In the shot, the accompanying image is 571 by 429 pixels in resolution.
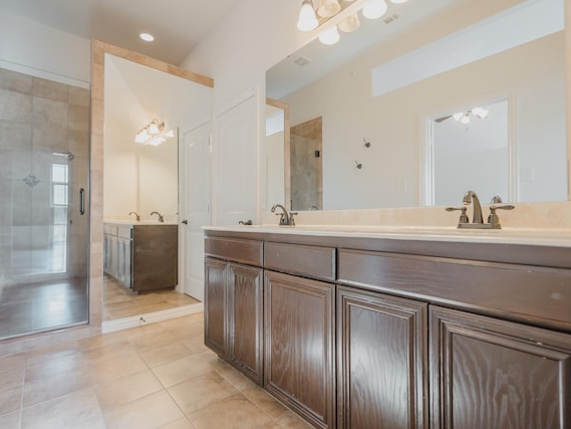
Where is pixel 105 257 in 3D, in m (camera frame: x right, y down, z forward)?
(-1.61, 0.39, 2.65)

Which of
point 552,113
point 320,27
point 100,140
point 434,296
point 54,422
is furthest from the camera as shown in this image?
point 100,140

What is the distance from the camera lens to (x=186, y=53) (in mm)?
3682

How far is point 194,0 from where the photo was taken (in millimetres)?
2759

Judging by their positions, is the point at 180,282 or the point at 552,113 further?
the point at 180,282

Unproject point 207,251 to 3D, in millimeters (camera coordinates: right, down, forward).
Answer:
(-530, 253, 1994)

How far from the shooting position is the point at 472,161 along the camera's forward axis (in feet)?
4.19

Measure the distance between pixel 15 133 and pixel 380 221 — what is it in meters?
3.22

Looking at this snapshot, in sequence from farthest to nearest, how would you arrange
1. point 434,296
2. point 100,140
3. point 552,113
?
point 100,140
point 552,113
point 434,296

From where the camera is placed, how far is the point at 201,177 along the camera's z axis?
3.26 metres

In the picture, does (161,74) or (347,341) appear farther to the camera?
(161,74)

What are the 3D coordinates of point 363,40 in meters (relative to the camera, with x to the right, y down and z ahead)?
(0.47, -1.03, 1.72)

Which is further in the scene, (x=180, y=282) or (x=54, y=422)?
(x=180, y=282)

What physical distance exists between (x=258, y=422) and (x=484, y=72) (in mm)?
1885

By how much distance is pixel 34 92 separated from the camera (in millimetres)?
2755

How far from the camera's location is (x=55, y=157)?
2.79m

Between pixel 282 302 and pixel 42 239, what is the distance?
2.81 meters

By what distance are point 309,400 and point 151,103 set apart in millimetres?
3185

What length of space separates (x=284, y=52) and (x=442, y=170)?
1543 mm

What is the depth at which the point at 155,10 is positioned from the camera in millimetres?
2893

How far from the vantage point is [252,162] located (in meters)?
2.54

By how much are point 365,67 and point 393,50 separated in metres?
0.18

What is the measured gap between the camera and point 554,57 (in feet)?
3.51
